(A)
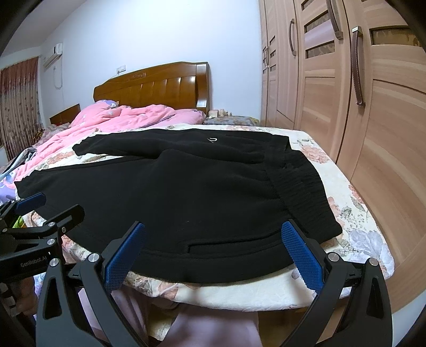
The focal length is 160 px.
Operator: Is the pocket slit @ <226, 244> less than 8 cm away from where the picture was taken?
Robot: no
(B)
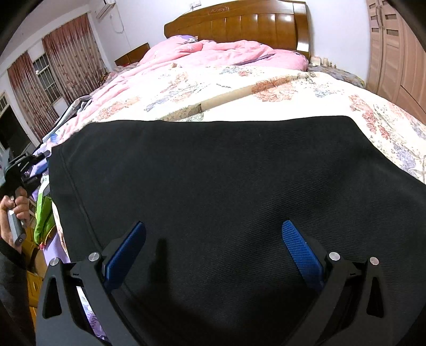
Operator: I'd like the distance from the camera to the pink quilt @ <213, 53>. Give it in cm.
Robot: 90.3 cm
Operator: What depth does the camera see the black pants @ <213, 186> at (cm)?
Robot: 15.5 cm
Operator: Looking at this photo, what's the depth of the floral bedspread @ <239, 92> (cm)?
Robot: 26.5 cm
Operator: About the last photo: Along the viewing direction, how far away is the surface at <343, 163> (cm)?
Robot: 11.8 cm
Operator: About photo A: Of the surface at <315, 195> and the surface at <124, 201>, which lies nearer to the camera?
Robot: the surface at <315, 195>
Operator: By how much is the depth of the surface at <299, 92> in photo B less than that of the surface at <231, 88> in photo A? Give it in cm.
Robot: 145.3 cm
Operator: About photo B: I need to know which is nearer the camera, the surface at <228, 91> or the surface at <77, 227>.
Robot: the surface at <77, 227>
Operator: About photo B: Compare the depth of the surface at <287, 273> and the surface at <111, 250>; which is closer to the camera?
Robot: the surface at <111, 250>
